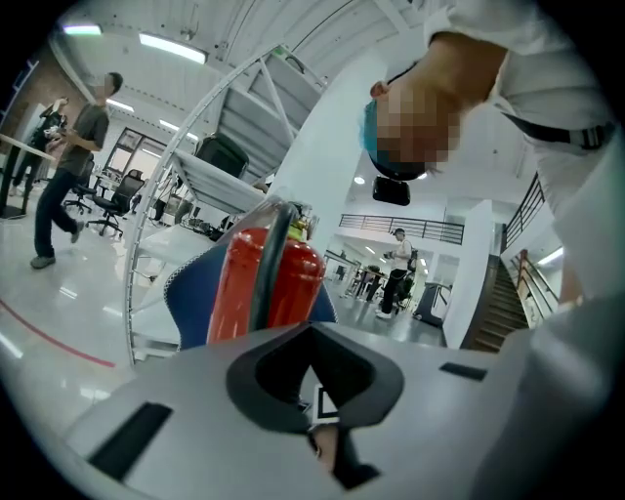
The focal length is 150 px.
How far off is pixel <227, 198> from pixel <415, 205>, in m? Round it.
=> roughly 6.28 meters
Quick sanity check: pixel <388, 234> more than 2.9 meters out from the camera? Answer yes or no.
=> Yes.
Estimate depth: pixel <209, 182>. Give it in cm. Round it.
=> Somewhere near 73 centimeters.
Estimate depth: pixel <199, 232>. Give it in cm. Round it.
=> About 123 centimeters from the camera.
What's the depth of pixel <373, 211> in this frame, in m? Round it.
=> About 6.20 meters from the camera.
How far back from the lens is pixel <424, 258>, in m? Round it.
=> About 4.34 meters from the camera.
